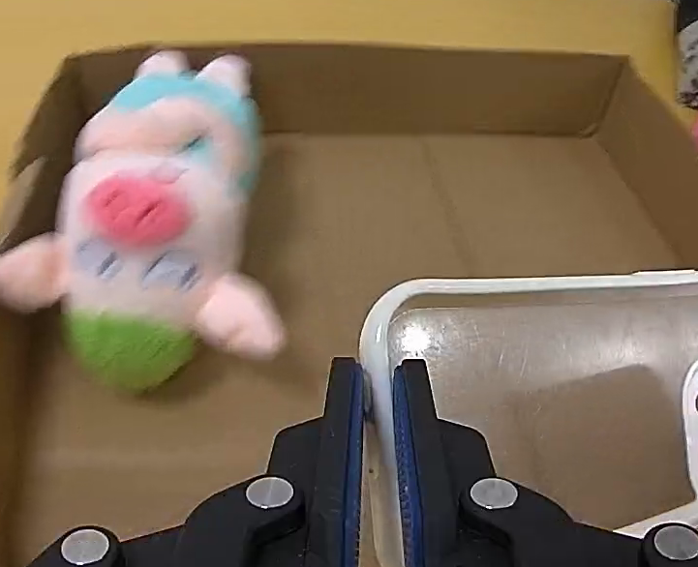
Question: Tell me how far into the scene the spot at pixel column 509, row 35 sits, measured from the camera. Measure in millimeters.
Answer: 650 millimeters

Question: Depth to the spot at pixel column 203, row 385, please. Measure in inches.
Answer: 11.4 inches

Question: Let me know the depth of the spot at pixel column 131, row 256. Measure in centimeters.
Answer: 23.9 centimeters

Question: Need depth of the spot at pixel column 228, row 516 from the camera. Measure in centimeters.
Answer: 7.3 centimeters

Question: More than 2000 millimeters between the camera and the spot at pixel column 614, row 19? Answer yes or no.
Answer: no

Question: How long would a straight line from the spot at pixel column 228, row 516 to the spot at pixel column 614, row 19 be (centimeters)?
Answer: 88.6 centimeters

